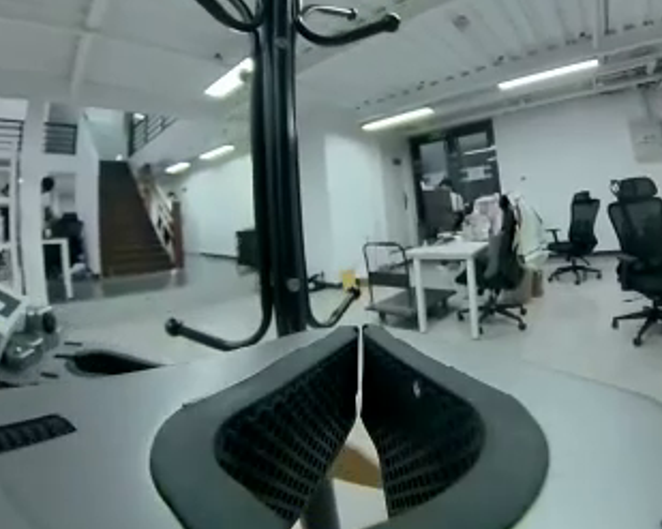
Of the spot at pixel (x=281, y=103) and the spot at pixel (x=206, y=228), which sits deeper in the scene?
the spot at pixel (x=206, y=228)
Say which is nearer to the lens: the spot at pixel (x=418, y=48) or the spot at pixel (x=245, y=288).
the spot at pixel (x=418, y=48)
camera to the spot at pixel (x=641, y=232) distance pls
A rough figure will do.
about 1.9 m
